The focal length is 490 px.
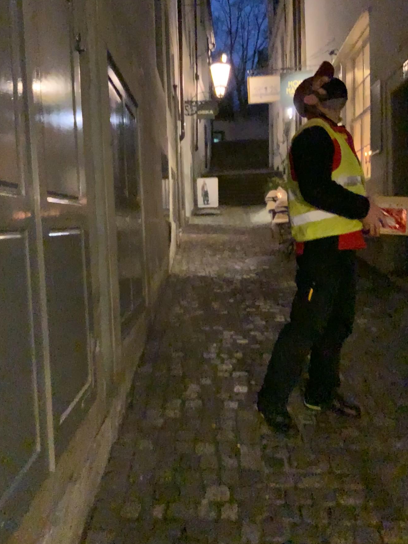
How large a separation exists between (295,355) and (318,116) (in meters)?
1.17

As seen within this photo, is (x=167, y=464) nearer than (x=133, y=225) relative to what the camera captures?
Yes

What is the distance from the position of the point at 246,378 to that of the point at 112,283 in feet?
3.72

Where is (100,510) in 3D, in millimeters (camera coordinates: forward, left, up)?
(1826, 382, -882)

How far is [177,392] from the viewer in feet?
9.30

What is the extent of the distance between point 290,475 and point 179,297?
9.30ft

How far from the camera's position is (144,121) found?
4.01 metres

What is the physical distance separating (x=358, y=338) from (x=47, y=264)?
2798 millimetres

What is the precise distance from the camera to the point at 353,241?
2392 mm

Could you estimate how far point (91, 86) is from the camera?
220cm

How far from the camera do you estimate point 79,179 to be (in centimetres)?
182

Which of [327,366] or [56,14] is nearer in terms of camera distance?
[56,14]

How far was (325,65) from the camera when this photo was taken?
2494 mm

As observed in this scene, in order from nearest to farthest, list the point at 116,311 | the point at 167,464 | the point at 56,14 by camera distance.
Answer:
the point at 56,14 → the point at 167,464 → the point at 116,311

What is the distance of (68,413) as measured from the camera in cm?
160

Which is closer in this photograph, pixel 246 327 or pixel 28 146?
pixel 28 146

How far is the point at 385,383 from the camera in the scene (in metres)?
2.95

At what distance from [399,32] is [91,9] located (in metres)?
2.75

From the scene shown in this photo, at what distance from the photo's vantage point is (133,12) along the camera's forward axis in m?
3.92

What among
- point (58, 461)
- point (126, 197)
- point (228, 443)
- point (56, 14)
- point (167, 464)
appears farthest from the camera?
point (126, 197)

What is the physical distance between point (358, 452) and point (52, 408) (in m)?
1.43

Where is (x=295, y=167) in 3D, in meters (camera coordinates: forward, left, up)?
(2.24, -0.41, 0.47)

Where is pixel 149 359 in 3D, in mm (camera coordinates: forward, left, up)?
(3313, 366, -588)
